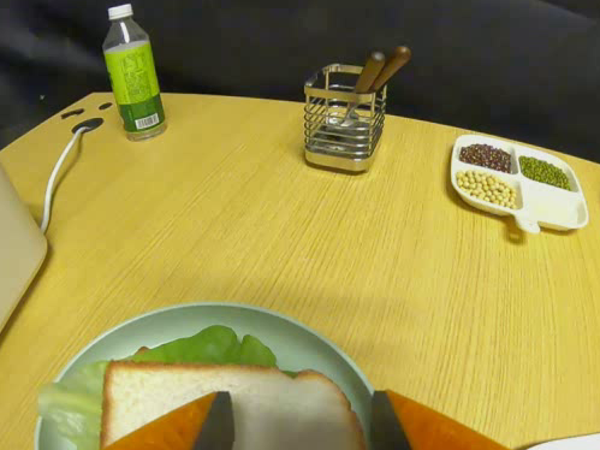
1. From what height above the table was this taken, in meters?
~0.230 metres
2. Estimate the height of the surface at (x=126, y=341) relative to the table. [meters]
~0.023 metres
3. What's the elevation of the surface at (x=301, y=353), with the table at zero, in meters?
~0.016 metres
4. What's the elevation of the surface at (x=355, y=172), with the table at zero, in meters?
~0.000 metres
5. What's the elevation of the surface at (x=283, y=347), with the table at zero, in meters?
~0.016 metres
